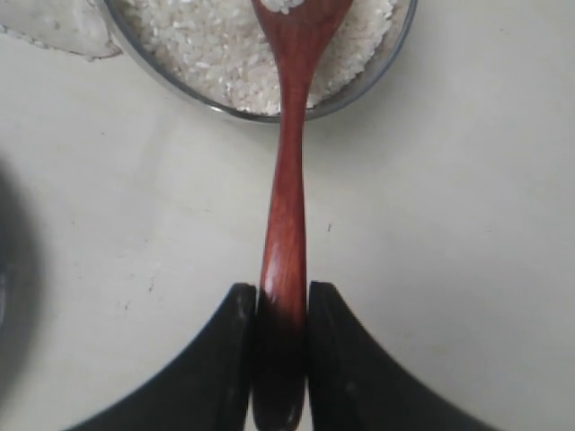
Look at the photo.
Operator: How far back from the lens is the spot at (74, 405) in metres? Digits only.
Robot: 0.22
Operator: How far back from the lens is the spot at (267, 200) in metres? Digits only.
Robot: 0.25
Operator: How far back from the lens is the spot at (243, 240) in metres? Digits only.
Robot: 0.25
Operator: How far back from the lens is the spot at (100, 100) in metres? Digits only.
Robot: 0.21
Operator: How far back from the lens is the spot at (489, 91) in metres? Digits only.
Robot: 0.32
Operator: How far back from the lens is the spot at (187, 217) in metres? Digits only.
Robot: 0.23
